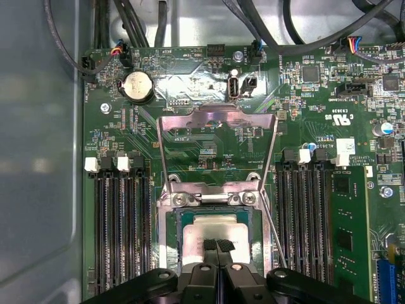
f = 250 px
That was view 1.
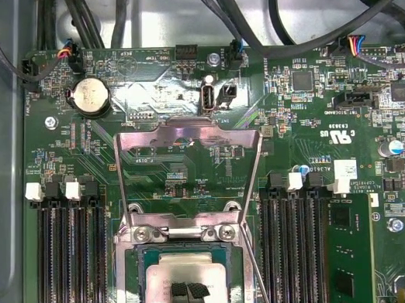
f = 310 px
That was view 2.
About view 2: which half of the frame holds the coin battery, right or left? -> Left
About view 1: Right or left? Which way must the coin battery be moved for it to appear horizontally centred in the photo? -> Right
